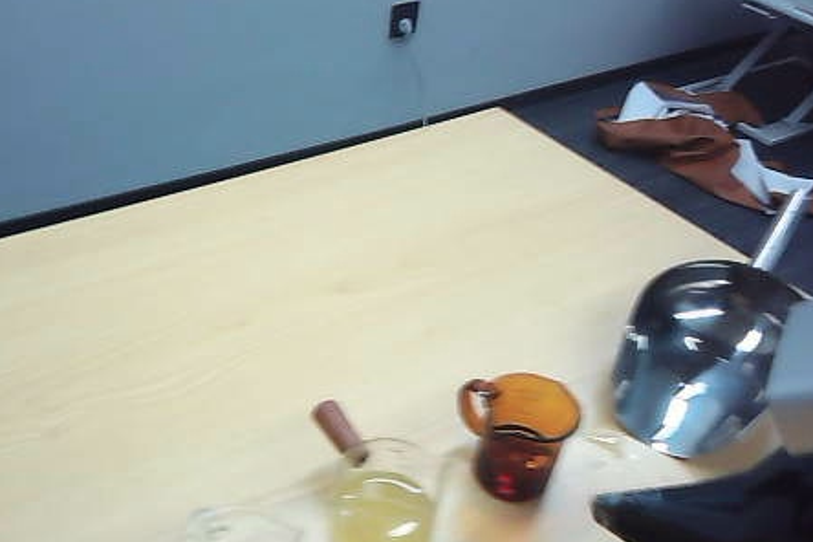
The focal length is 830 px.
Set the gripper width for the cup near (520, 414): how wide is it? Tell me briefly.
The width across the cup near (520, 414) works out to 2.3 in.
